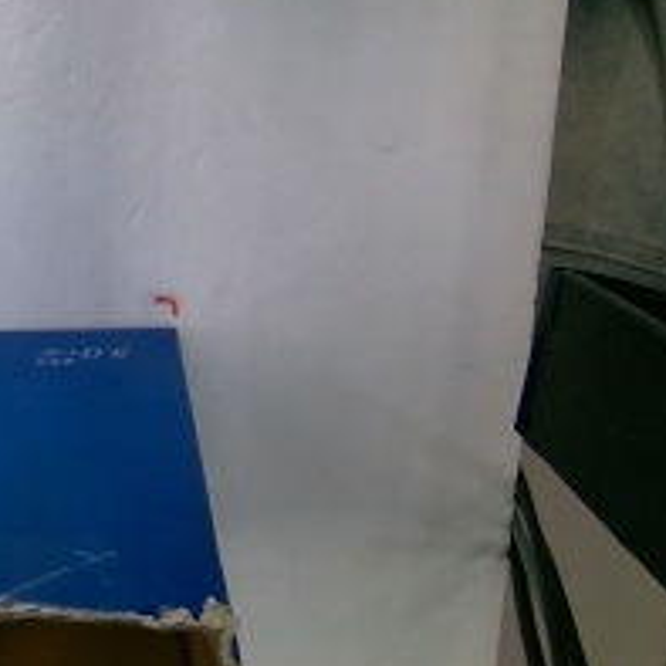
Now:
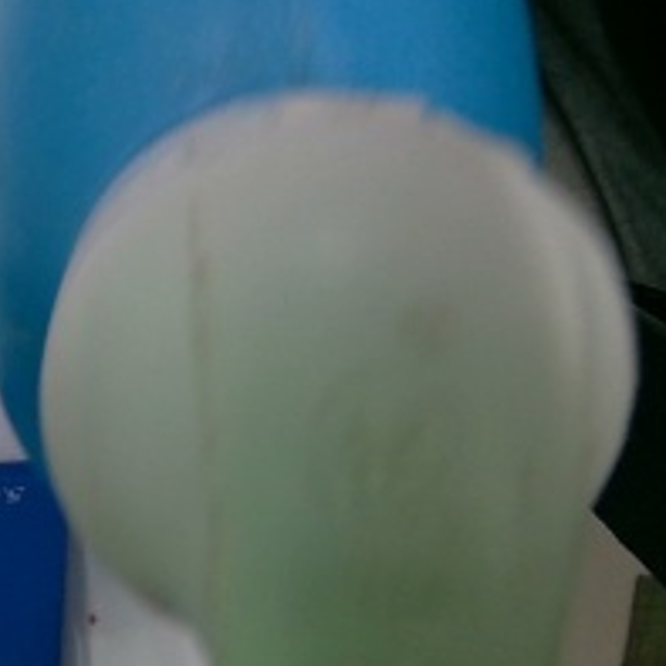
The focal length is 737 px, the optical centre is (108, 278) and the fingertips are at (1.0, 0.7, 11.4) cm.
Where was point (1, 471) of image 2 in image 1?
[103, 334]
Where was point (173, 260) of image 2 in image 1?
out of view
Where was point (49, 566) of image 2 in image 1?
[167, 411]
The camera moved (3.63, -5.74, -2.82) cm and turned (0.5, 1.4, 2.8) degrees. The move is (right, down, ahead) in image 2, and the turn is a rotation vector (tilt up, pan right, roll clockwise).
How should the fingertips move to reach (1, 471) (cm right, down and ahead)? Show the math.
Match in image 1: (103, 334)
Lens distortion: small
Without the rotation = (103, 334) rotated by (-0.5, -1.4, -2.8) degrees = (88, 341)
Shift in y = 341 - 471 = -130 px
Pixels from centre = 341 - 278 = 63 px
Depth = (focal length * move down - pixels from centre * move ahead) / shift = (737 * (-5.74) - 63 * (-2.82)) / (-130) = (-4230.38 - (-177.66)) / (-130) = -4052.72 / (-130) = 31.2 cm
Right of the camera = (x - centre x) * depth / focal length = (1 - 108) * 31.2 / 737 = -4.5 cm
Down from the camera = (y - centre y) * depth / focal length = (471 - 278) * 31.2 / 737 = 8.2 cm
Offset = (right, down, depth) - fingertips = (-4.5, 8.2, 31.2) - (1.0, 0.7, 11.4) = (-5.5, 7.5, 19.8) cm
Is that point where the fingertips would close? no
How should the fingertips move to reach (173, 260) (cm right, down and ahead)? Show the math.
Match in image 1: out of view, so can't triangulate
Depth ≈ 6.8 cm
Right of the camera = (x - centre x) * depth / focal length = (173 - 108) * 6.8 / 737 = 0.6 cm
Down from the camera = (y - centre y) * depth / focal length = (260 - 278) * 6.8 / 737 = -0.2 cm
Offset = (right, down, depth) - fingertips = (0.6, -0.2, 6.8) - (1.0, 0.7, 11.4) = (-0.4, -0.9, -4.6) cm
Is that point where the fingertips would close? no
